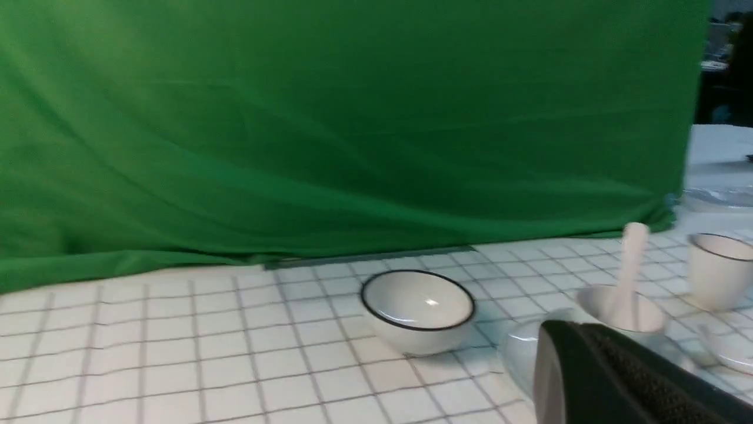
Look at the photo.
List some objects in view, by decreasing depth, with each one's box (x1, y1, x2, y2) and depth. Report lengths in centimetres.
- white cup: [688, 233, 753, 311]; 60.2 cm
- green cloth: [0, 0, 708, 292]; 58.6 cm
- white bowl: [361, 270, 475, 356]; 53.9 cm
- white pestle: [601, 222, 649, 331]; 47.1 cm
- white cup: [547, 285, 668, 347]; 44.6 cm

